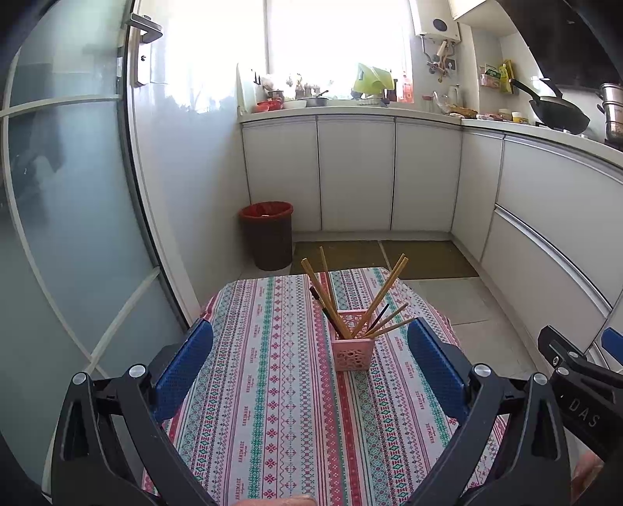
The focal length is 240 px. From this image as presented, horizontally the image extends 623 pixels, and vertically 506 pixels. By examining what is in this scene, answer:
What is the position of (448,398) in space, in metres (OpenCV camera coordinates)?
(0.050, 0.052, 0.065)

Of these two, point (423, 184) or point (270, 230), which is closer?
point (270, 230)

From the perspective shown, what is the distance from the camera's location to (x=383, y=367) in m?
0.42

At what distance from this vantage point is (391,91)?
137.3cm

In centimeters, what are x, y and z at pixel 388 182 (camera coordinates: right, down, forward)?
(41.9, -39.0, 121.7)

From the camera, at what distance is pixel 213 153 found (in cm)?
85.9

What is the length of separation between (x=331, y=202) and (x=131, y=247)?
108.2 centimetres

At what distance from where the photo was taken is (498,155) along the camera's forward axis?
74.2cm

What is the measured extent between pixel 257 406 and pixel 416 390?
294 millimetres

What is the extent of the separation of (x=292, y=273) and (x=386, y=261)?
50.1 cm

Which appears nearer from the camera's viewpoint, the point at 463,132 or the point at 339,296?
the point at 339,296

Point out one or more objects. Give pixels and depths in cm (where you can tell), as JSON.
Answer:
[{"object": "patterned tablecloth", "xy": [272, 389], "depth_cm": 39.5}, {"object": "pink perforated holder", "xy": [353, 353], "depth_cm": 39.4}, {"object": "glass door", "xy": [70, 217]}, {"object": "red-lined bin", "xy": [269, 233], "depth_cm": 111.4}]

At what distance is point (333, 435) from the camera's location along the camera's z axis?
30.9 cm

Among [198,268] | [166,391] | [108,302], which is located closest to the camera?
[166,391]

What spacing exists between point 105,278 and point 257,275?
910 millimetres

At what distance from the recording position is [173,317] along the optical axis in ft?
1.62

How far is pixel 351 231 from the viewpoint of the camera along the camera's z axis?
1.39 m

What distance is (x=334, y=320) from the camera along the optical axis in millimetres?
404
